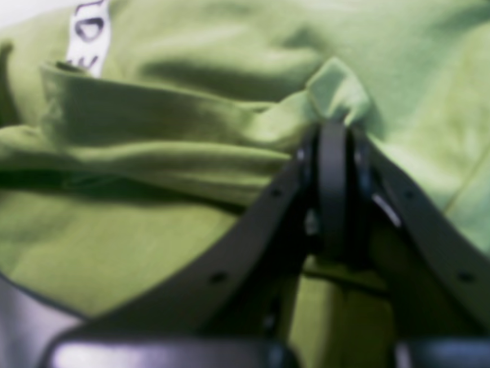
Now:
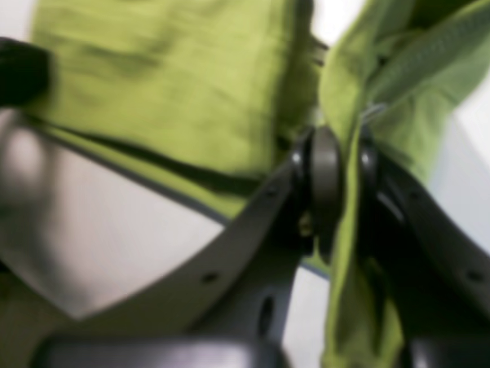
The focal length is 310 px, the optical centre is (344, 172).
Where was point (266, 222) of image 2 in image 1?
on the gripper
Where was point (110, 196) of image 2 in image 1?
out of view
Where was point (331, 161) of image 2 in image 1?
moved
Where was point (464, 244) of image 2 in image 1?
on the gripper
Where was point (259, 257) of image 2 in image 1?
on the gripper
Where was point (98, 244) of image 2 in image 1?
out of view
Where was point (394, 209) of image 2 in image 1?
on the gripper
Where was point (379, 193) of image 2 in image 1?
on the gripper
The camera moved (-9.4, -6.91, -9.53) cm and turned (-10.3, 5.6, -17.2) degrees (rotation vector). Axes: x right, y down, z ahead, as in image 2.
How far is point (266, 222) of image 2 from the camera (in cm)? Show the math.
Match in image 1: it moves with the camera, so can't triangulate
Depth by eye ≈ 7.4 cm
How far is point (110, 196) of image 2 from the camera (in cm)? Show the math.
Match in image 1: out of view, so can't triangulate
Depth by eye ≈ 21.6 cm
